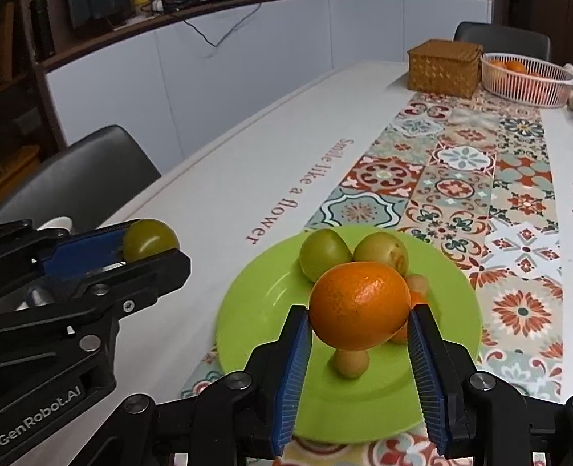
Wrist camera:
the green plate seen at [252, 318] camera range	29.6 cm.
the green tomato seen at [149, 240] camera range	15.0 cm.
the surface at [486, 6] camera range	122.1 cm.
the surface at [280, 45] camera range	142.0 cm.
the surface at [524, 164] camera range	43.0 cm.
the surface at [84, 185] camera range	50.0 cm.
